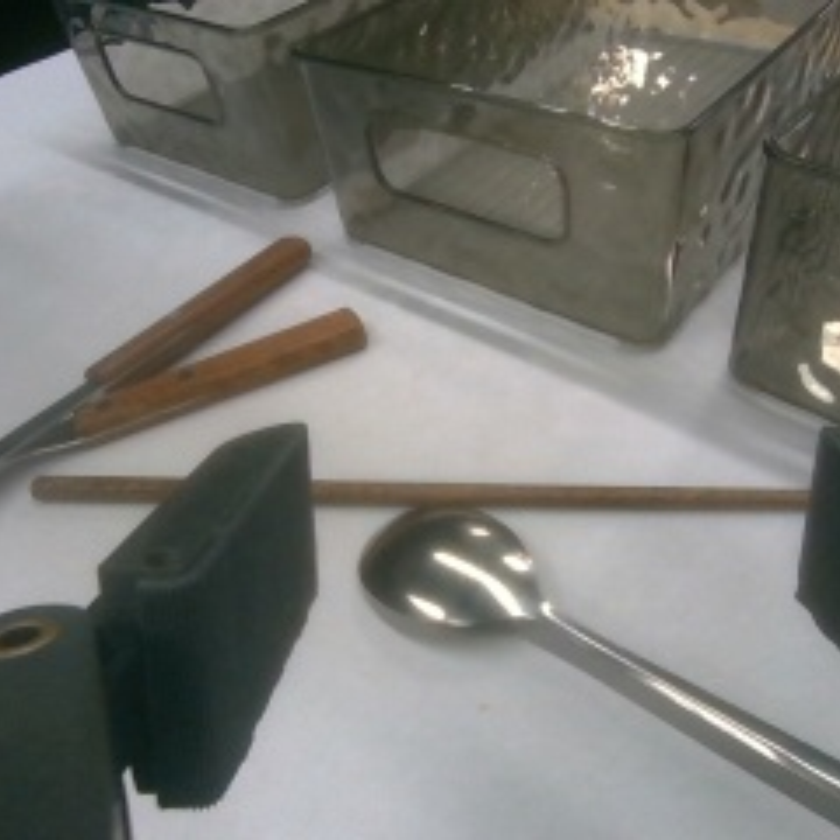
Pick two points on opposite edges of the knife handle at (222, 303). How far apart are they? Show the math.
Physical span: about 9.4 cm
Edge pixels: (103, 384), (306, 246)
Span in pixels = sqrt((306 - 103)^2 + (384 - 246)^2) = 245 px
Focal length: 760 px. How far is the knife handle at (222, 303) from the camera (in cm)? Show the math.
Distance from the camera = focal length * physical span / span in pixels = 760 * 9.4 / 245 = 29.2 cm
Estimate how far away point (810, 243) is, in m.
0.192
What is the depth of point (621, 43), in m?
0.438
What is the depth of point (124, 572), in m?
0.067
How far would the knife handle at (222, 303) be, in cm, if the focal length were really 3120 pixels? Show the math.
Distance from the camera = focal length * physical span / span in pixels = 3120 * 9.4 / 245 = 119.7 cm
